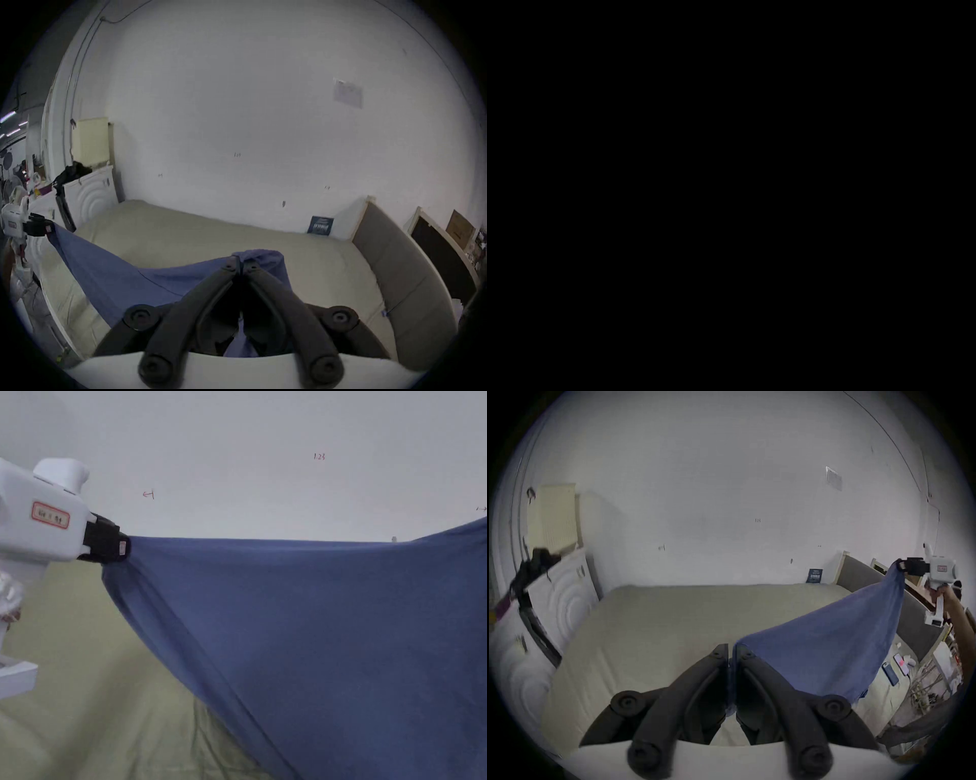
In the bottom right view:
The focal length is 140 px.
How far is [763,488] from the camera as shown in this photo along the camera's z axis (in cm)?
79.7

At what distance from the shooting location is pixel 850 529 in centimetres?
105.0

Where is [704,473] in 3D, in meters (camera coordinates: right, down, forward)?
(-0.171, -0.691, 0.692)

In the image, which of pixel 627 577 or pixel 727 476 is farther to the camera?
pixel 627 577

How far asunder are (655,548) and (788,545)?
3.169 feet

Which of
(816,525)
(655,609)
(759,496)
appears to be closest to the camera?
(655,609)

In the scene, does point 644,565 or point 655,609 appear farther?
point 644,565

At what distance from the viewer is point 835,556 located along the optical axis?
46.05 inches

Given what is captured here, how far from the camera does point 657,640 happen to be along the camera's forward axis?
1.762ft

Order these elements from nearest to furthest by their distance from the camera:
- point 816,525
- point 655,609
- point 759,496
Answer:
point 655,609 → point 759,496 → point 816,525

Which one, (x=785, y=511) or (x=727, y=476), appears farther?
(x=785, y=511)

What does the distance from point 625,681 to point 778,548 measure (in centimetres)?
117.9

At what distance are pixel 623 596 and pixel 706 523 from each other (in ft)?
2.41

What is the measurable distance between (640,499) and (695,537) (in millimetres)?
459

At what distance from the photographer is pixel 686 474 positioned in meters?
0.68

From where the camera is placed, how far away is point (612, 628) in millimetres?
527

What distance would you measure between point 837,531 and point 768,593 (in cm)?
90.7

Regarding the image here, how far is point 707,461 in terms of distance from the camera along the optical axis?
652 millimetres

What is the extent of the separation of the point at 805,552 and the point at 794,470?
671mm

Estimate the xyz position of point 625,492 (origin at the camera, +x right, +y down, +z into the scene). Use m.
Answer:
(-0.695, -0.609, 0.631)

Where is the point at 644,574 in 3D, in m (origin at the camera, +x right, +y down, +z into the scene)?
(-0.655, -0.086, 0.933)

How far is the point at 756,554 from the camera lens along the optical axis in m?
1.02

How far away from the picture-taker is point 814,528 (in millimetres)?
998
